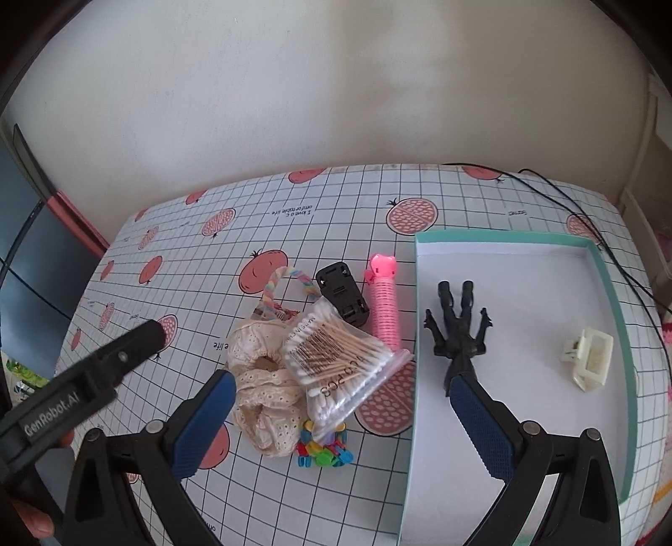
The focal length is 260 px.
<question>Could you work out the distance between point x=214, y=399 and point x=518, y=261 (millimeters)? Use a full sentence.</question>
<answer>The actual distance between point x=214, y=399 and point x=518, y=261 is close to 287 mm.</answer>
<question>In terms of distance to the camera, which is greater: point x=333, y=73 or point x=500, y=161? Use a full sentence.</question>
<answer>As for point x=333, y=73 and point x=500, y=161, the farther away is point x=500, y=161.</answer>
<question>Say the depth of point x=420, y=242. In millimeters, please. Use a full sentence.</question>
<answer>Relative to the camera, point x=420, y=242 sits at a depth of 246 mm.</answer>
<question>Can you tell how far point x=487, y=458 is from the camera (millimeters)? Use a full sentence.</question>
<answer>Point x=487, y=458 is at a depth of 64 mm.</answer>
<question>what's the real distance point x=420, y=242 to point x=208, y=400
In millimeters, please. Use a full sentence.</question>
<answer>Point x=420, y=242 and point x=208, y=400 are 229 mm apart.</answer>
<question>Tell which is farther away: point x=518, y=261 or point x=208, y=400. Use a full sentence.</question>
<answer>Of the two, point x=518, y=261 and point x=208, y=400, the farther is point x=518, y=261.</answer>
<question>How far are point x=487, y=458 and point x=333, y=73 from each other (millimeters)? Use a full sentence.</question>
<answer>Taking depth into account, point x=487, y=458 and point x=333, y=73 are 471 mm apart.</answer>
